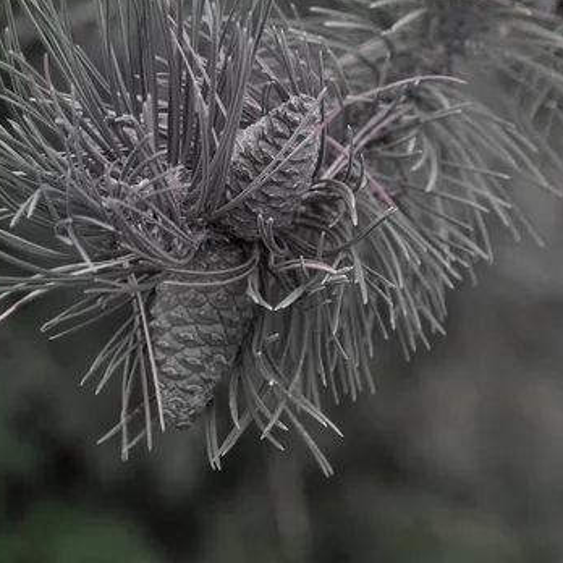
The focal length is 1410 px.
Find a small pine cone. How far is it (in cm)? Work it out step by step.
Position in the image: (198, 334)
Edges: (175, 426), (220, 243)
Apparent span = sqrt((220 - 175)^2 + (426 - 243)^2) = 188 px
Physical span: about 4.8 cm
Distance from the camera = focal length * physical span / apparent span = 1410 * 4.8 / 188 = 36.0 cm
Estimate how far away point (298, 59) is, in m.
0.375
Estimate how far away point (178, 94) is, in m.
0.356
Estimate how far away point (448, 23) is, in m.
0.437
